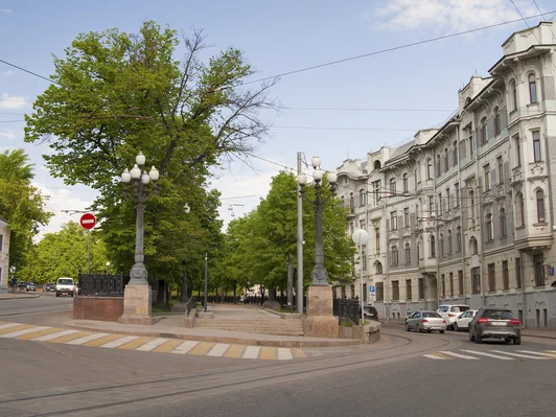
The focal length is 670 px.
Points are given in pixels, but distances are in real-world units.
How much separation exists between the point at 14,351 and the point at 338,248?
40524 millimetres

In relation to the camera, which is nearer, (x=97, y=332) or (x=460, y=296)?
(x=97, y=332)

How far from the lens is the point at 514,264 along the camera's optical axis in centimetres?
4208

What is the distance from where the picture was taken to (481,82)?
50678 millimetres

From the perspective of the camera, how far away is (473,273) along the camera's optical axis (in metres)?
49.8

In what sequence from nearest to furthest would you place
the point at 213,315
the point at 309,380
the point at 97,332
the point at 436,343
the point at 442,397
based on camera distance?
the point at 442,397, the point at 309,380, the point at 97,332, the point at 436,343, the point at 213,315

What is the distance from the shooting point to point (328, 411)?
346 inches

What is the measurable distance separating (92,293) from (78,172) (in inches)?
281

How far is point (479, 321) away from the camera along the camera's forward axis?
26090 millimetres

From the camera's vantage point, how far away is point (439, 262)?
57194mm

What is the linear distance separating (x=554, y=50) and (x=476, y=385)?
32.5 m

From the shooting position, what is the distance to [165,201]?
3013cm

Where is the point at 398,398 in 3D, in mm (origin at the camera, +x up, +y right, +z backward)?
(-2799, 1776, -9861)

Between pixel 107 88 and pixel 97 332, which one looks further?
pixel 107 88

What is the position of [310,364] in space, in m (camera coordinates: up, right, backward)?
(-3.72, 0.79, -16.00)

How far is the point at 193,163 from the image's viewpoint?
108 ft

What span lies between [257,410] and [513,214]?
35.8 m

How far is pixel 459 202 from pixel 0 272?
45.9m

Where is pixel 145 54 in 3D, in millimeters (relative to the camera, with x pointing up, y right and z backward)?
(7076, -6089, -30757)

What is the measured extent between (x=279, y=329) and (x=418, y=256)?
37.8 m

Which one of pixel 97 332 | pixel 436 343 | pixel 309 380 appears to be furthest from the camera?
pixel 436 343

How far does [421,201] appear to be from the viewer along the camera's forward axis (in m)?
60.4

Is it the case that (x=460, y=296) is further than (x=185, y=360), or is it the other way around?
(x=460, y=296)
